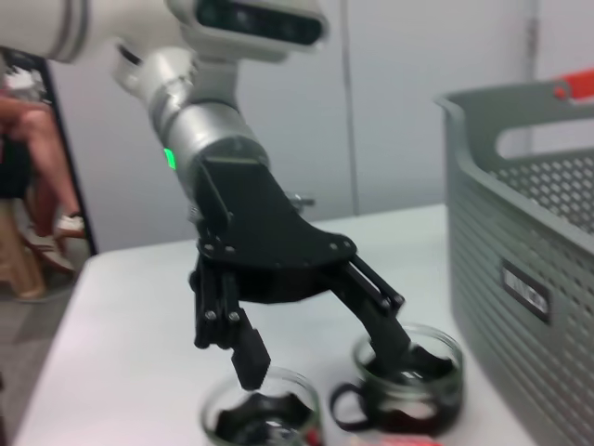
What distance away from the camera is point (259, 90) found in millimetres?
767

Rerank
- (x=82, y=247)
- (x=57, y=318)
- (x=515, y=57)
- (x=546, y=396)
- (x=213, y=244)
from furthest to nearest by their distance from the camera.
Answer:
(x=82, y=247), (x=57, y=318), (x=515, y=57), (x=546, y=396), (x=213, y=244)

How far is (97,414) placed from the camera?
0.427 m

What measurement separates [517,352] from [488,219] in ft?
0.286

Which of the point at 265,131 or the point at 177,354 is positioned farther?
the point at 265,131

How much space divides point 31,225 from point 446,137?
2.215 m

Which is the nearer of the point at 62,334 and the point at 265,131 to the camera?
the point at 62,334

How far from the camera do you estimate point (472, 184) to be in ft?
1.284

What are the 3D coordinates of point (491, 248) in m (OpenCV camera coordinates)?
(0.126, 0.015, 0.378)

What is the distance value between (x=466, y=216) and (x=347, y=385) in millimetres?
150

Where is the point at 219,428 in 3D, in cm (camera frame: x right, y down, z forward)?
(-5.2, 12.7, 35.6)

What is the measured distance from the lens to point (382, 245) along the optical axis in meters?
0.661

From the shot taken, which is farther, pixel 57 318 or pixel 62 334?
pixel 57 318

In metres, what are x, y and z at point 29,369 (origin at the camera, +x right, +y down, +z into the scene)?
(-0.878, 0.460, 1.824)

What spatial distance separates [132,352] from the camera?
501 mm

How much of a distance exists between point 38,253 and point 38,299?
19.4cm

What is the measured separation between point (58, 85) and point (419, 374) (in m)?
0.618

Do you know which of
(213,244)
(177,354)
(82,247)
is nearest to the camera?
(213,244)

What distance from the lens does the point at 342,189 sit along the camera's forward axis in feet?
2.716

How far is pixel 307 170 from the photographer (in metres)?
0.815

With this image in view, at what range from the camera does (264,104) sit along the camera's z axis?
0.774 meters

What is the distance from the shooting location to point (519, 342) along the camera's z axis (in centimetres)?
35.7

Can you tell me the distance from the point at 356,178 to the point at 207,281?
55.9 centimetres
